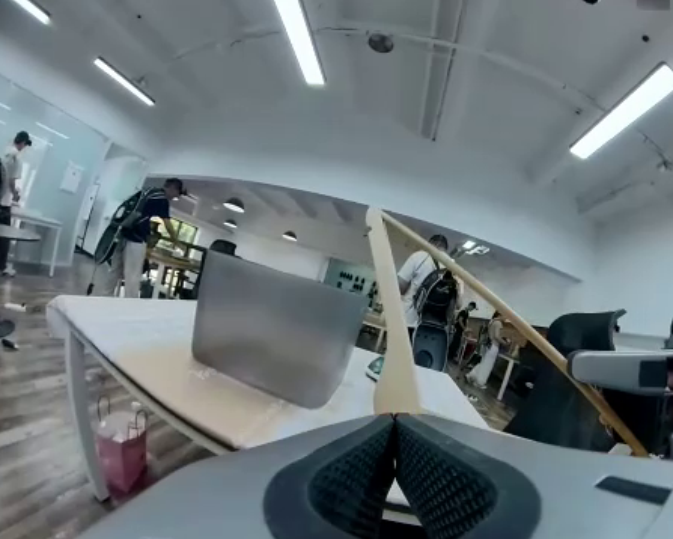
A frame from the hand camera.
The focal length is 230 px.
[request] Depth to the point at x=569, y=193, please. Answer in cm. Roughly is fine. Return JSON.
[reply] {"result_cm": 247}
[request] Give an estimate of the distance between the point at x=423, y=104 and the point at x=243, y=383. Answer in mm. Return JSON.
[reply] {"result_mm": 3516}
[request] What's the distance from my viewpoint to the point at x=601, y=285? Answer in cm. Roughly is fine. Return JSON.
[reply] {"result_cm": 196}
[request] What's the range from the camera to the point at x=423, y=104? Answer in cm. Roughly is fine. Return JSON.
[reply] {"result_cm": 262}
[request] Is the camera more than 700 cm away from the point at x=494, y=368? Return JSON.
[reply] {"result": false}
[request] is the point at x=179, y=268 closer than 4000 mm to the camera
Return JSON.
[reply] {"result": true}
